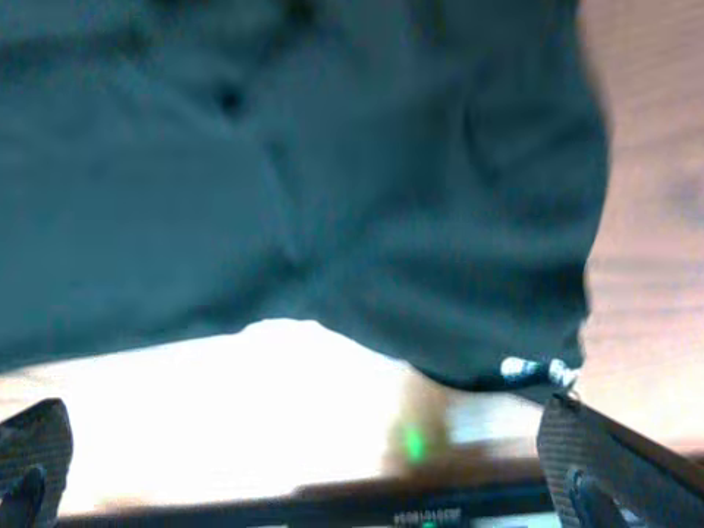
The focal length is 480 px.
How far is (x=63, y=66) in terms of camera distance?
0.675 feet

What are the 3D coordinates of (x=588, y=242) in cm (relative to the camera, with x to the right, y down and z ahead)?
(12.1, -1.1, 25.8)

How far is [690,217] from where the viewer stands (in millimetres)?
254

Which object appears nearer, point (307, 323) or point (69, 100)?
point (69, 100)

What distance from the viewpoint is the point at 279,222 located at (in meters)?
0.247

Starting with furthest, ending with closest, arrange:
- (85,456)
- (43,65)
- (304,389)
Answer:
(85,456), (304,389), (43,65)

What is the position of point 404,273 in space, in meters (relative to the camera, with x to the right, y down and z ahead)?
(0.027, 0.005, 0.261)

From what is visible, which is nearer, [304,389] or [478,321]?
[478,321]

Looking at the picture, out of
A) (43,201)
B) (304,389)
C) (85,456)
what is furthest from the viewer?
(85,456)

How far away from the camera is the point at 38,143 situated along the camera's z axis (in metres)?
0.223

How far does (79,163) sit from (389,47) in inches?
6.38

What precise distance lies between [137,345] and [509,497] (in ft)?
0.879

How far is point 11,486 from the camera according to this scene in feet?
0.241

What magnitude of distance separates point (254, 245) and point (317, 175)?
52 millimetres

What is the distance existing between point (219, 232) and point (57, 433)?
6.67 inches

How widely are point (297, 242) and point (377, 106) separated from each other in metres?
0.080

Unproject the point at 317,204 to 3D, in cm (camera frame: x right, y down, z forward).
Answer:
(-1.8, -3.0, 24.1)

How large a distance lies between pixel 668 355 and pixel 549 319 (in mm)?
78

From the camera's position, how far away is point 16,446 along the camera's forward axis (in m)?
0.074

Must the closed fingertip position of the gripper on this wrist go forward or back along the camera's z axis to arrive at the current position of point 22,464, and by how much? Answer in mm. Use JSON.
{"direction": "back", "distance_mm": 18}

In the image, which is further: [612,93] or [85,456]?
[85,456]

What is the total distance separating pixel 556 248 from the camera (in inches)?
10.18

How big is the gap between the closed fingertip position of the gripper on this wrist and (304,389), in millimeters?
215

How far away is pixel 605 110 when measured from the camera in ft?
0.745

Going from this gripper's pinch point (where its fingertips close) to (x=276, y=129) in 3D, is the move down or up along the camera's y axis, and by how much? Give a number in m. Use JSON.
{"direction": "up", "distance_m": 0.098}

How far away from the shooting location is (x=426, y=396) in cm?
30.7

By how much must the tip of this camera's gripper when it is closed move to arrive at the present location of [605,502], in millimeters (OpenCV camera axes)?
(51, 4, -13)
